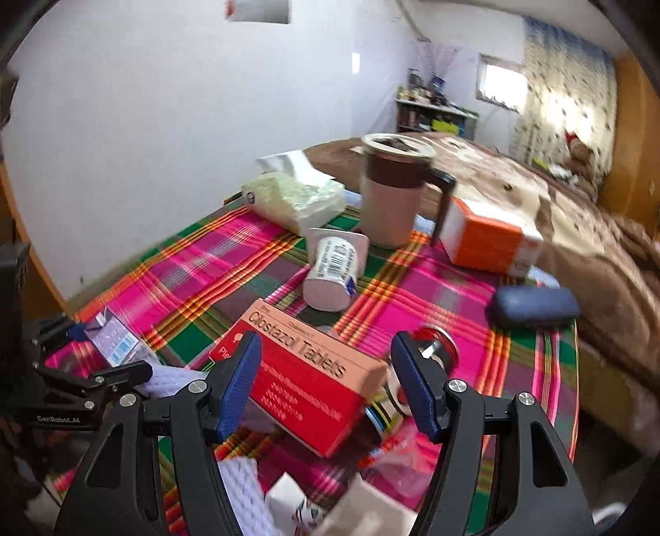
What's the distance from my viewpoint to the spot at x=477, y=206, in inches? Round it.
That's 11 inches.
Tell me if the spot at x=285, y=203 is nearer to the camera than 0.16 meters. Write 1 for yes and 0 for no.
0
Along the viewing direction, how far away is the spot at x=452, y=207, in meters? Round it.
That's 0.29 meters.
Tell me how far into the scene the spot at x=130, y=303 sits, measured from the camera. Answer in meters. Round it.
0.24 meters.
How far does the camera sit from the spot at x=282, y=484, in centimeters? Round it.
Looks like 10 centimeters.
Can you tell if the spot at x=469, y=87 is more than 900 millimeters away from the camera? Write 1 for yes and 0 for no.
1
